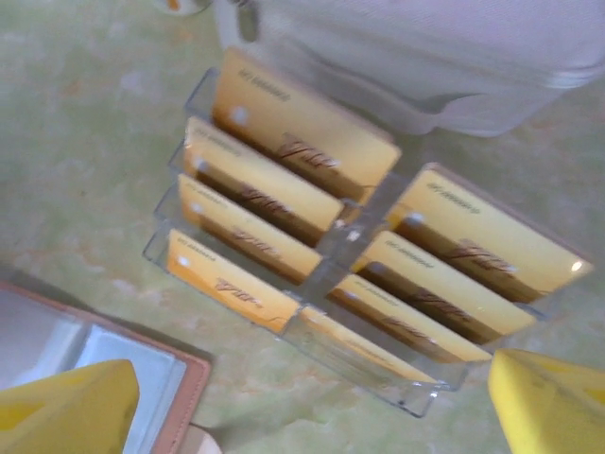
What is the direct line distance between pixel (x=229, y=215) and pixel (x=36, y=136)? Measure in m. Roughly 0.173 meters.
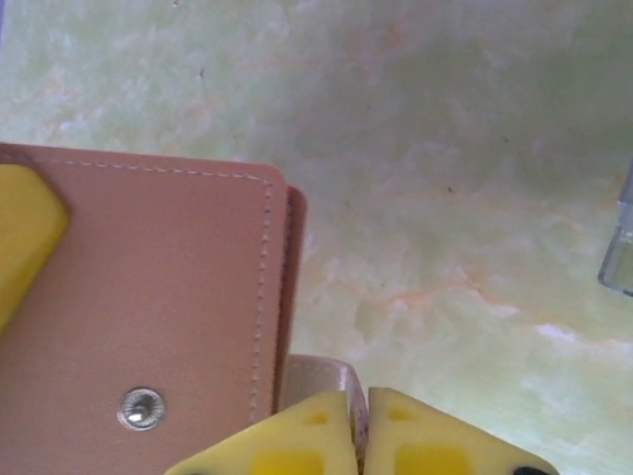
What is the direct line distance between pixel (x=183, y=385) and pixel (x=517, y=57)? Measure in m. Roughly 0.175 meters.
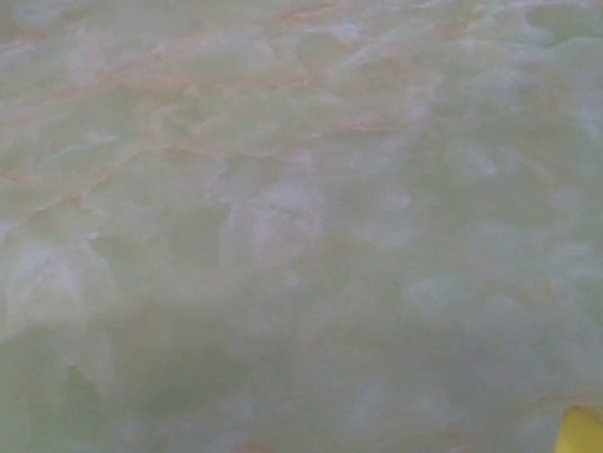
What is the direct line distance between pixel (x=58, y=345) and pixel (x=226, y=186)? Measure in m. Roughly 0.075 meters.
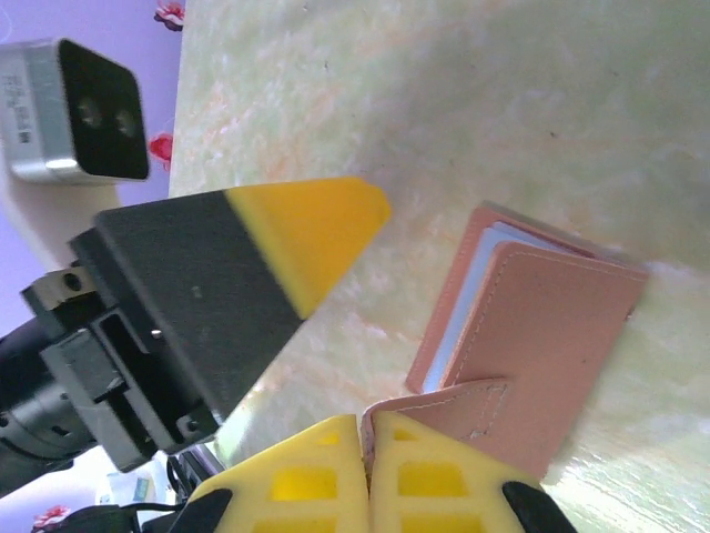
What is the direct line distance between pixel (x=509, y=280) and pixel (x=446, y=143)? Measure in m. Roughly 0.131 meters.
